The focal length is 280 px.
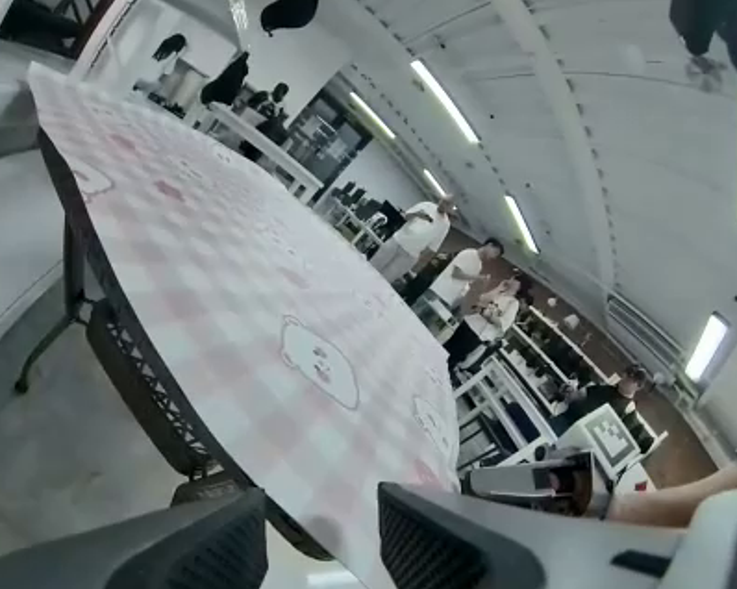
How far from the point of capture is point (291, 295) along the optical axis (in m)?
0.25

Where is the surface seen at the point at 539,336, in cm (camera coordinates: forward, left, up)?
(408.2, -265.3, -55.8)

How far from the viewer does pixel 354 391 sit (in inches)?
7.65

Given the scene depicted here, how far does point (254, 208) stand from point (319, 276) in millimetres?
150

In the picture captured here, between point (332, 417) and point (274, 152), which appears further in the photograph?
point (274, 152)

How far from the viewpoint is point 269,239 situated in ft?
1.08

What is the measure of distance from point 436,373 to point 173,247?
432 mm

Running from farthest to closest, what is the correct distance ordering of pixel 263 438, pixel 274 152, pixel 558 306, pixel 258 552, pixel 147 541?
pixel 558 306 > pixel 274 152 > pixel 263 438 > pixel 258 552 > pixel 147 541

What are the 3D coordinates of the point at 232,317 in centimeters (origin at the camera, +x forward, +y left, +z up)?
(14.7, 7.7, -1.2)

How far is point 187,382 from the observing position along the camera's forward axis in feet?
0.29

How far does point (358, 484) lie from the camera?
11.8 cm

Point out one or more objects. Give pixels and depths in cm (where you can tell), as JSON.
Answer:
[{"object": "table", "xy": [137, 393]}, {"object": "tablecloth", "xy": [239, 258], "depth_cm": 22.1}]

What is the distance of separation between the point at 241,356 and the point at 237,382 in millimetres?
19

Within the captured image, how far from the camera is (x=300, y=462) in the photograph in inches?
4.07

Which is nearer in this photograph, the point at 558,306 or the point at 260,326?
the point at 260,326

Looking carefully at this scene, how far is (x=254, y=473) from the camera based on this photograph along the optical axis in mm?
90

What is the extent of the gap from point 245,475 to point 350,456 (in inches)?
2.35

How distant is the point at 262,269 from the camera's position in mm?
239
